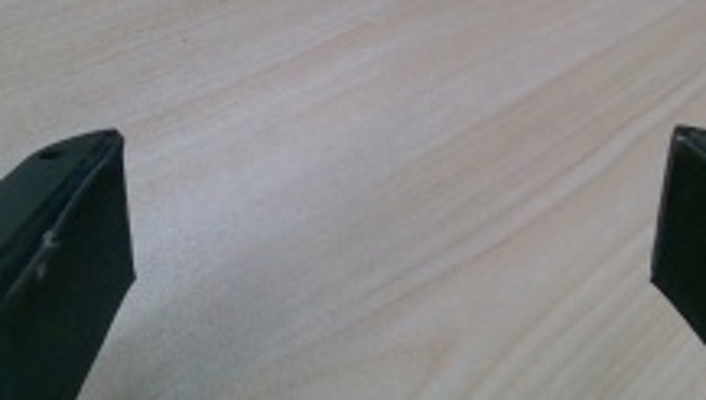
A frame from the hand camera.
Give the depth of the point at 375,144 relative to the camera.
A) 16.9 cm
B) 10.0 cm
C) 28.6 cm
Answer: A)
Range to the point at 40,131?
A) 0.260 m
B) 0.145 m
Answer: B)
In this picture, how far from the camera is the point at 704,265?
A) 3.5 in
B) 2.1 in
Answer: A)
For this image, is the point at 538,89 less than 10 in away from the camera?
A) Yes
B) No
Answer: A)
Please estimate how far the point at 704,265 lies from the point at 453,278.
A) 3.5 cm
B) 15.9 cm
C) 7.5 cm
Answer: C)
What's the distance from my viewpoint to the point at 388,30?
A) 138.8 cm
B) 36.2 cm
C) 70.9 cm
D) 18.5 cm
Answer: D)
